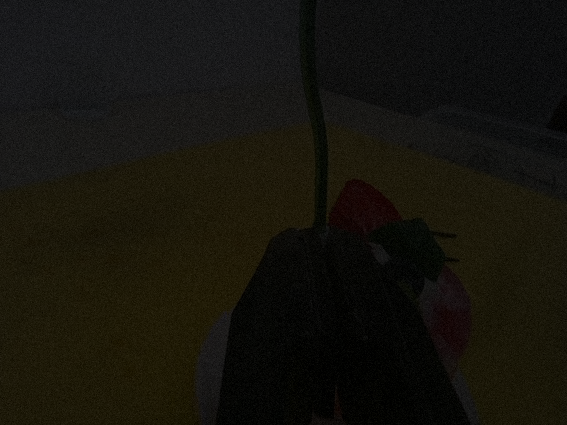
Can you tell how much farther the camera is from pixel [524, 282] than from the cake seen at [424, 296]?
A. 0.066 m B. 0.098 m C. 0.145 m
C. 0.145 m

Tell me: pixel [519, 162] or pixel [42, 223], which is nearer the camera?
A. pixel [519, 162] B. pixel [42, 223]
B. pixel [42, 223]

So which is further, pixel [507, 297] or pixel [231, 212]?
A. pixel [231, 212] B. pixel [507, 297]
A. pixel [231, 212]

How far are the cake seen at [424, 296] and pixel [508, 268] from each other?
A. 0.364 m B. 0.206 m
B. 0.206 m

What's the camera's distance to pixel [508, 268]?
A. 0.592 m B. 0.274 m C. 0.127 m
B. 0.274 m

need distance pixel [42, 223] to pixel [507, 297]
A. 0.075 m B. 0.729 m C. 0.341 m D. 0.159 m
C. 0.341 m

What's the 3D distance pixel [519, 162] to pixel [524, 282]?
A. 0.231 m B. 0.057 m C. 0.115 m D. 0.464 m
A. 0.231 m

